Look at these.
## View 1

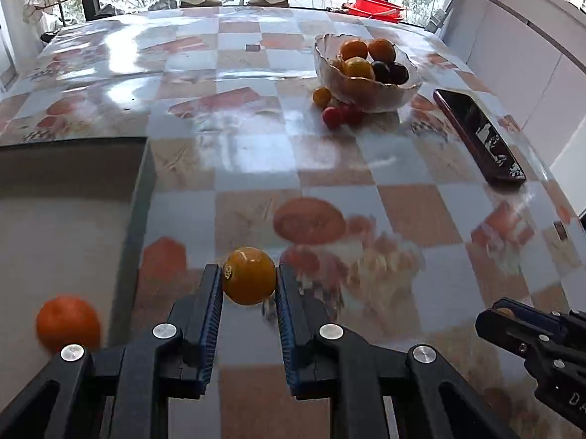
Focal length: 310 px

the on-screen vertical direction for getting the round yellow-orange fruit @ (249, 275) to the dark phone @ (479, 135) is up
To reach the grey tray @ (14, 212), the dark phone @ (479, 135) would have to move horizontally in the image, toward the left.
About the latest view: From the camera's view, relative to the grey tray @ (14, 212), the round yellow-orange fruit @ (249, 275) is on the right.
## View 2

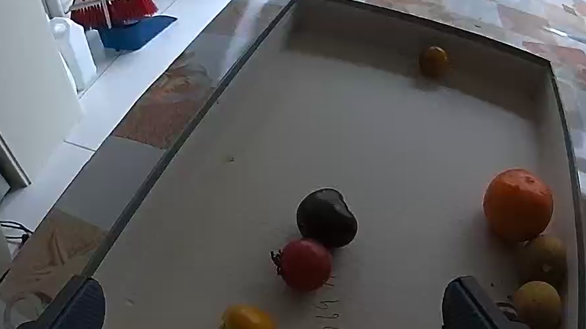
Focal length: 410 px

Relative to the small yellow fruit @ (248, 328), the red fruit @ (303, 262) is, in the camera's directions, 2.2 cm right, 2.1 cm up and 2.0 cm forward.
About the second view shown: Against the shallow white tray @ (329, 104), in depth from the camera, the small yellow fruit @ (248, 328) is closer.
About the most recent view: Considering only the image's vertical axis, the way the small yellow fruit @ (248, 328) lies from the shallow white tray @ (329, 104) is down.
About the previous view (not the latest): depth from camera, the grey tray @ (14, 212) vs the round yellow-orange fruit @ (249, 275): farther
